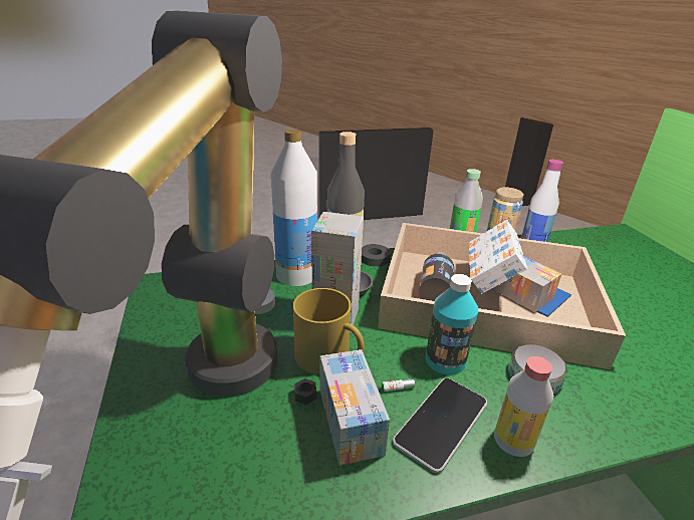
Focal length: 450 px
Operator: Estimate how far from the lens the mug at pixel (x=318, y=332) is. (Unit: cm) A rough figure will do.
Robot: roughly 68 cm
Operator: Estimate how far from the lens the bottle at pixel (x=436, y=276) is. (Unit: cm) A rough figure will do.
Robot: roughly 86 cm
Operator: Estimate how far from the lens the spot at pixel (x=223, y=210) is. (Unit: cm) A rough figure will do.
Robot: roughly 58 cm
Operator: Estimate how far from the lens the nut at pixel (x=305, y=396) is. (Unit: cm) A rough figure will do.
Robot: roughly 67 cm
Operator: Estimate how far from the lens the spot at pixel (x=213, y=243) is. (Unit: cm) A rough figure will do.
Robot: roughly 59 cm
